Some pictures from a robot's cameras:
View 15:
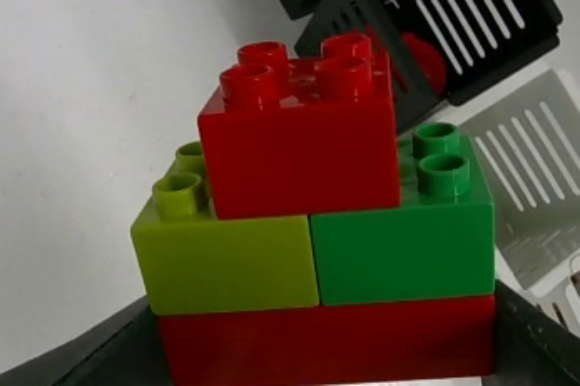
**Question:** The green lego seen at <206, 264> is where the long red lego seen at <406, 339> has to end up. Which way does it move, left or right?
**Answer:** Left.

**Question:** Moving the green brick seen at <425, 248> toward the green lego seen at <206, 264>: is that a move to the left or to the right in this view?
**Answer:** Left.

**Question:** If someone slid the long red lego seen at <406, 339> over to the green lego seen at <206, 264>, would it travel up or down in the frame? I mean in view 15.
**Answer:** Up.

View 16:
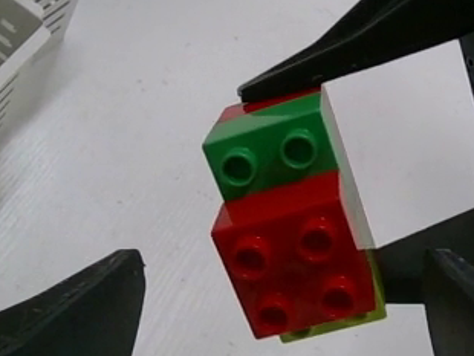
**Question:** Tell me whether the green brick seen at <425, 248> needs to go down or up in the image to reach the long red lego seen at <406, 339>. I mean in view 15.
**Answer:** Down.

